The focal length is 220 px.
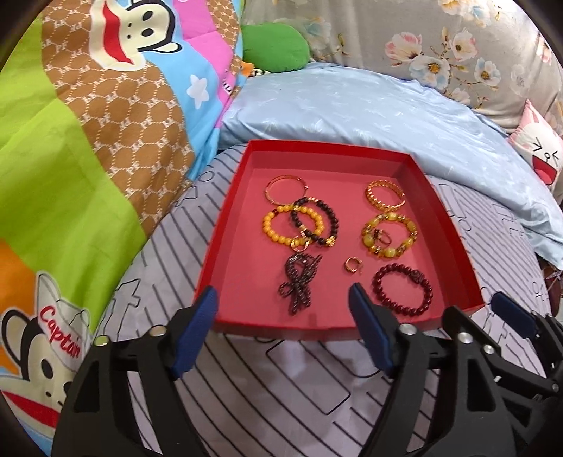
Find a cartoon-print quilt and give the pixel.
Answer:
(88, 141)

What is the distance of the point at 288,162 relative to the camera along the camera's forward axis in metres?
0.304

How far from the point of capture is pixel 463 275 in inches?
6.01

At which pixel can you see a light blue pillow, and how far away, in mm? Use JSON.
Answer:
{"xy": [351, 105], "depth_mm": 432}

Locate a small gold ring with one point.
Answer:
(351, 265)

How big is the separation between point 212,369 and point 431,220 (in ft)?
0.924

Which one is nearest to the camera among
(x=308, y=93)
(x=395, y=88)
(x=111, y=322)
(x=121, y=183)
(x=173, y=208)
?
(x=111, y=322)

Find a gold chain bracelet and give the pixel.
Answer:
(385,195)

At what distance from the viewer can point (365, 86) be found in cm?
60.9

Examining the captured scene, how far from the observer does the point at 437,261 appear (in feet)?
0.653

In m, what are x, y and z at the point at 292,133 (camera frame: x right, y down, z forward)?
(0.020, -0.168, 0.354)

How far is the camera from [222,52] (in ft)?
1.131

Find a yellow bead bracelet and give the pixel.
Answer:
[273, 225]

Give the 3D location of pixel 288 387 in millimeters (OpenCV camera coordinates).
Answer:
(6, 124, 137)

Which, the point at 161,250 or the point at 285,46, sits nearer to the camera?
the point at 161,250

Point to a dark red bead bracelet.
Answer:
(402,290)

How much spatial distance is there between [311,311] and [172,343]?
137 millimetres

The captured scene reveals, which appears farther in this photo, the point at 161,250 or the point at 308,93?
the point at 308,93

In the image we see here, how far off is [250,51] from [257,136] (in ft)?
1.900

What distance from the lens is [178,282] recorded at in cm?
19.6

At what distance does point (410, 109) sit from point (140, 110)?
0.654 meters

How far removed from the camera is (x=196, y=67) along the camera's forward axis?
0.902ft

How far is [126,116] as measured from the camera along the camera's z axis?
18.9 centimetres
